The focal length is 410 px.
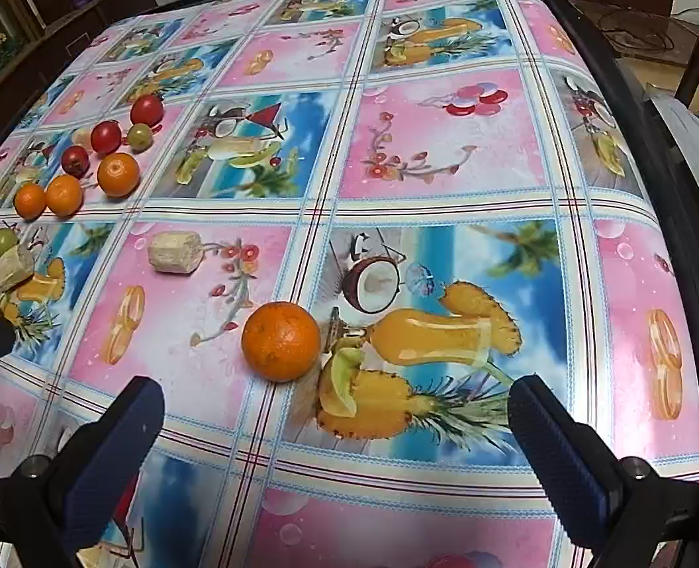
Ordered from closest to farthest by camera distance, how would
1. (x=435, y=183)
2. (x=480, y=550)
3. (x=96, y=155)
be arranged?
1. (x=480, y=550)
2. (x=435, y=183)
3. (x=96, y=155)

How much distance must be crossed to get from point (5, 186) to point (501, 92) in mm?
518

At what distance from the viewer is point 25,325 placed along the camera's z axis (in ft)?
0.750

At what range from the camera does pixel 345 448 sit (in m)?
0.163

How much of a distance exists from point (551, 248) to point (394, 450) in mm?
119

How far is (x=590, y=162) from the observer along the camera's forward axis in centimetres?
19.7

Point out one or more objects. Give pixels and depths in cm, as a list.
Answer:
- glossy fruit-print cloth (439, 147): 23.8 cm
- lone orange (281, 342): 16.5 cm

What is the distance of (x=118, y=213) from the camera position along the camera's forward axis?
0.269 m

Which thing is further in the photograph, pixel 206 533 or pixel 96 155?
pixel 96 155

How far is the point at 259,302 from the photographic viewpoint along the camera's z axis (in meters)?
0.209

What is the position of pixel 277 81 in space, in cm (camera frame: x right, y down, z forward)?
(-6.2, -17.7, 32.3)

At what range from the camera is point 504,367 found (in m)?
0.164

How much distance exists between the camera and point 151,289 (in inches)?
8.85

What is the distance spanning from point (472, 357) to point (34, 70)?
5.127ft

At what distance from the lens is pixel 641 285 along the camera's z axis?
6.26 inches

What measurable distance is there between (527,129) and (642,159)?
0.086 metres

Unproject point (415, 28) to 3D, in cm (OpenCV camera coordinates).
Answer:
(6.5, -24.0, 32.7)

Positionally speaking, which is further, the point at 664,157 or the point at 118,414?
the point at 664,157
